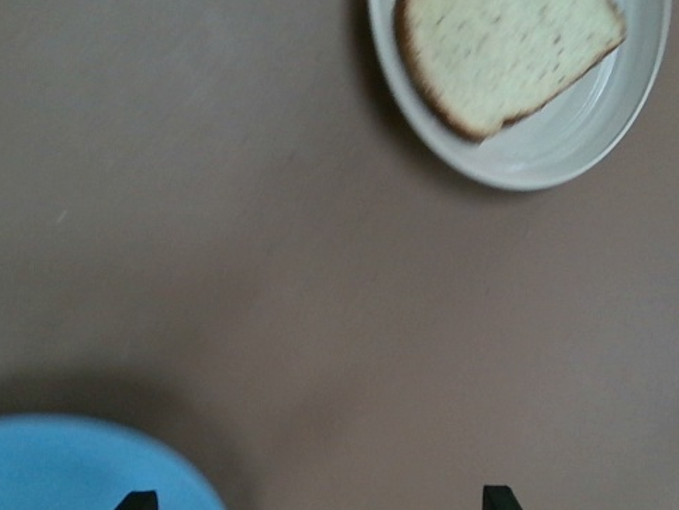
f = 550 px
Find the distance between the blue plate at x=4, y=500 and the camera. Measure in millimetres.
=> About 256 millimetres
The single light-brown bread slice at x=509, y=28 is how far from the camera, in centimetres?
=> About 30.7 centimetres
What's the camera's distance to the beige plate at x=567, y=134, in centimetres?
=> About 33.6 centimetres
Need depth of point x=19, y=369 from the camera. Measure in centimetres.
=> About 25.7 centimetres
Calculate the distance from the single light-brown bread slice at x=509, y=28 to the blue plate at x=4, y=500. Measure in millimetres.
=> About 354 millimetres
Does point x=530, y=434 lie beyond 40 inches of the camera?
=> No
